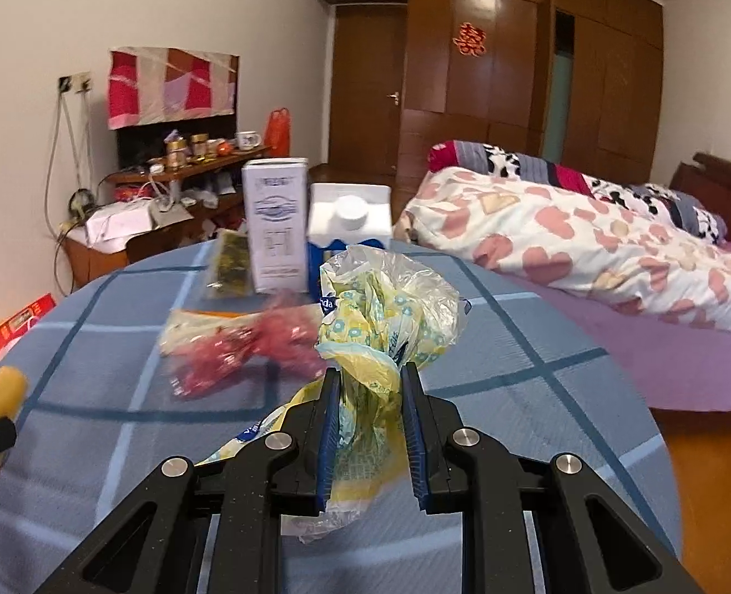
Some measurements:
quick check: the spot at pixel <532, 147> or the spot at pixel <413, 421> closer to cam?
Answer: That would be the spot at pixel <413, 421>.
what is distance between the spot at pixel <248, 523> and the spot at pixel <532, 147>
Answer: Straight line: 337.4 cm.
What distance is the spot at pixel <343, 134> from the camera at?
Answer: Close to 372.0 cm.
